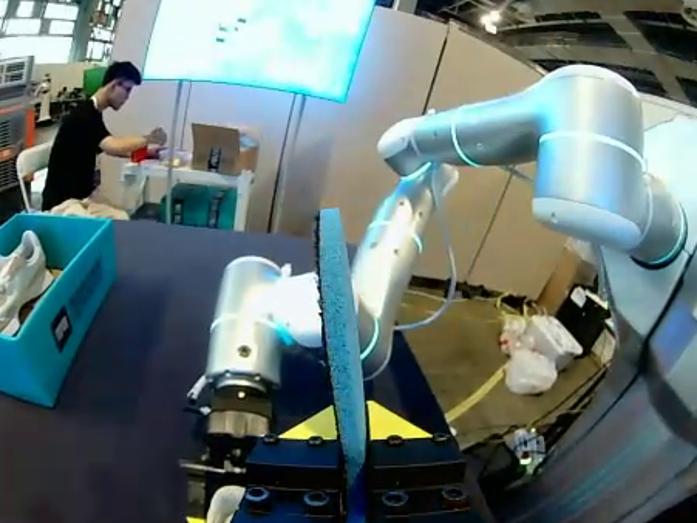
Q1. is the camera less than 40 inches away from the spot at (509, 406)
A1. nope

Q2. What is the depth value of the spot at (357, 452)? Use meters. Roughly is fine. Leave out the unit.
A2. 0.08

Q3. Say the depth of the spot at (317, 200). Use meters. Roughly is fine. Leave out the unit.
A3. 2.11

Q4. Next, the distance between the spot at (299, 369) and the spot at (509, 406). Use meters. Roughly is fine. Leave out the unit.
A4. 1.59

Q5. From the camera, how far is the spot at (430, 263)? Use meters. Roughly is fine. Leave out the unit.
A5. 2.52

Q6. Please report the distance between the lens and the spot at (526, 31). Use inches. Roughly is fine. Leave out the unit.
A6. 173

